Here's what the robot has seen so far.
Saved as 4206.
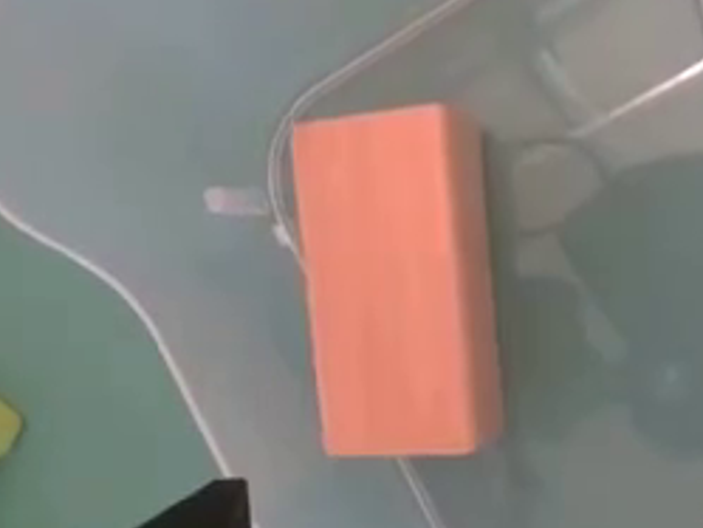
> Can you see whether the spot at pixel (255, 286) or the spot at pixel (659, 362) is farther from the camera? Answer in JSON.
{"estimate": "spot at pixel (255, 286)"}
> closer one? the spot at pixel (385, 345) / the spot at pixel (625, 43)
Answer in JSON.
{"estimate": "spot at pixel (385, 345)"}
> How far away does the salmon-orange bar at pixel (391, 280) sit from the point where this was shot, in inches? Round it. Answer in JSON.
{"estimate_in": 6}
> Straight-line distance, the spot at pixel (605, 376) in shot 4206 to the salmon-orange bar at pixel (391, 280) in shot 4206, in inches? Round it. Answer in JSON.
{"estimate_in": 2}
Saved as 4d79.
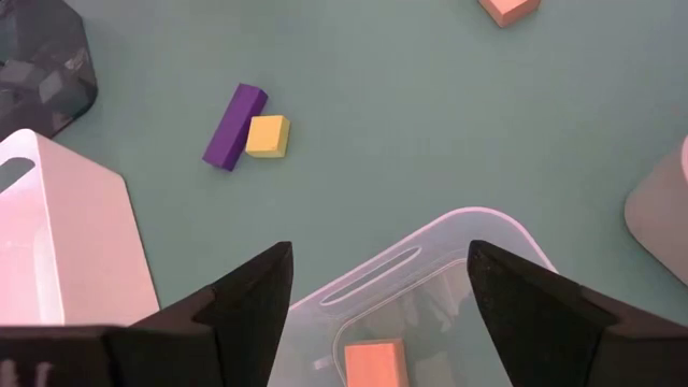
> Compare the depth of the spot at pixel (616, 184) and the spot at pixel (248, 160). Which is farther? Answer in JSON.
{"estimate": "spot at pixel (248, 160)"}
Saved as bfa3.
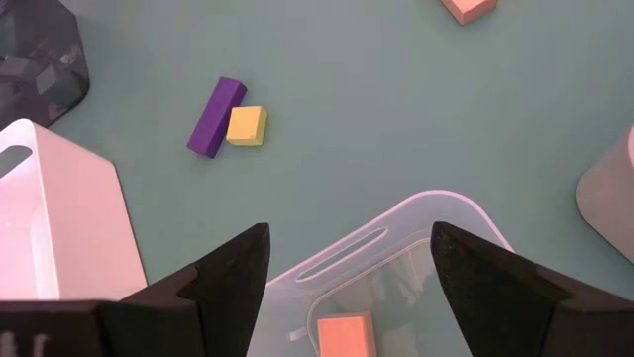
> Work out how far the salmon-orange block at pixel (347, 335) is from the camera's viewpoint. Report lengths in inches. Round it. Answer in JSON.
{"estimate_in": 8}
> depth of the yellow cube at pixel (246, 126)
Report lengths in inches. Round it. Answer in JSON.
{"estimate_in": 11}
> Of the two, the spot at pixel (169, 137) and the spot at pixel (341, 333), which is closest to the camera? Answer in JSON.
{"estimate": "spot at pixel (341, 333)"}
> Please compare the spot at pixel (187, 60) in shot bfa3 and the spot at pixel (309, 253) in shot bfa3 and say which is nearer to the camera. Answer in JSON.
{"estimate": "spot at pixel (309, 253) in shot bfa3"}
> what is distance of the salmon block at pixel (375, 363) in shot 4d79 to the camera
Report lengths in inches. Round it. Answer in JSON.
{"estimate_in": 8}
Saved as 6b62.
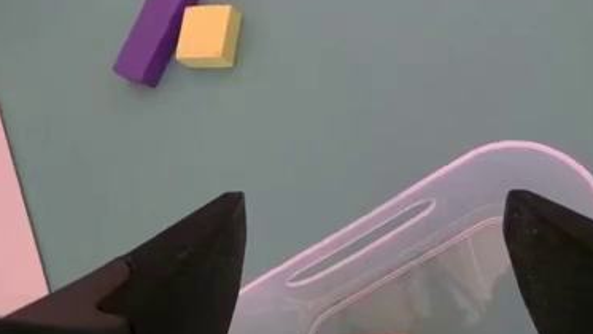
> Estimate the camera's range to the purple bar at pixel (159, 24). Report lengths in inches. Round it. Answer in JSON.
{"estimate_in": 12}
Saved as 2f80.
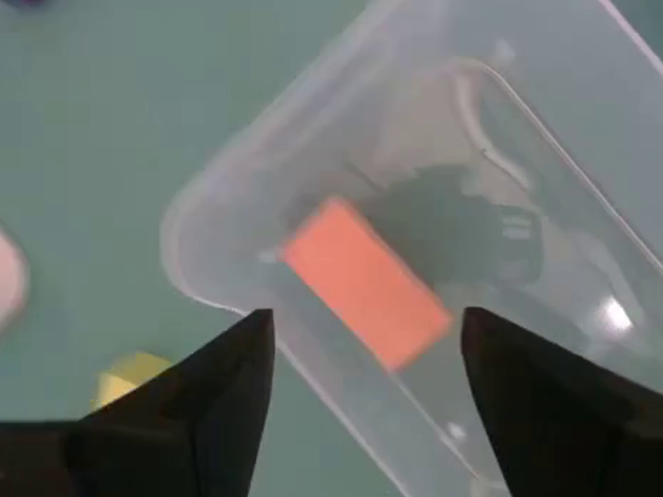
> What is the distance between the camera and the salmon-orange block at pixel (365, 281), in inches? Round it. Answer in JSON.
{"estimate_in": 7}
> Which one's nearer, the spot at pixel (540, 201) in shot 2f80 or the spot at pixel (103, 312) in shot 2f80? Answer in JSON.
{"estimate": "spot at pixel (540, 201) in shot 2f80"}
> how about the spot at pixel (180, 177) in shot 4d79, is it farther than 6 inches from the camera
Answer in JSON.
{"estimate": true}
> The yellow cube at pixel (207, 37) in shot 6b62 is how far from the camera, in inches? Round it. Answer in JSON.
{"estimate_in": 11}
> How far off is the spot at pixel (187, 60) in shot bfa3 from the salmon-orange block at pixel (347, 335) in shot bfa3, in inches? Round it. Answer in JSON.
{"estimate_in": 13}
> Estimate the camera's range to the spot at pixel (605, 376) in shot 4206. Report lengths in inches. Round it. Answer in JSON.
{"estimate_in": 7}
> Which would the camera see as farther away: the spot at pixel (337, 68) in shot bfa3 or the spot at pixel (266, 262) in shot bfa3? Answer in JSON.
{"estimate": "spot at pixel (337, 68) in shot bfa3"}
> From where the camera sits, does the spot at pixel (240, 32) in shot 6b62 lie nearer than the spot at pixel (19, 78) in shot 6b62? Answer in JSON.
{"estimate": true}
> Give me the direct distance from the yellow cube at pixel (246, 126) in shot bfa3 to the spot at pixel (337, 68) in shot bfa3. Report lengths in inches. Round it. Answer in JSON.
{"estimate_in": 4}
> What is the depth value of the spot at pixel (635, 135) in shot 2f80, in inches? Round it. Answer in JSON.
{"estimate_in": 7}
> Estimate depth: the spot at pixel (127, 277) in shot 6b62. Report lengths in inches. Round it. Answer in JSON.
{"estimate_in": 3}
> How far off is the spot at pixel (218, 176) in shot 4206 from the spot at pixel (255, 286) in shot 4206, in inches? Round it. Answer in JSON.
{"estimate_in": 1}
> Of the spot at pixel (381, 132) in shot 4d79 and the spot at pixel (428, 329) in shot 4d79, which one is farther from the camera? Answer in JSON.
{"estimate": "spot at pixel (381, 132) in shot 4d79"}
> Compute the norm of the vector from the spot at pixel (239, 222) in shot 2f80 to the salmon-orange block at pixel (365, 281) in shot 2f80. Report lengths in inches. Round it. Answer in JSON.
{"estimate_in": 3}
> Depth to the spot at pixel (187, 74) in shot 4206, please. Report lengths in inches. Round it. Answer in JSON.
{"estimate_in": 8}
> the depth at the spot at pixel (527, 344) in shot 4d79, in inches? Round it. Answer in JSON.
{"estimate_in": 3}
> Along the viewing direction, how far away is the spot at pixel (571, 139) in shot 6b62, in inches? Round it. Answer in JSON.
{"estimate_in": 9}
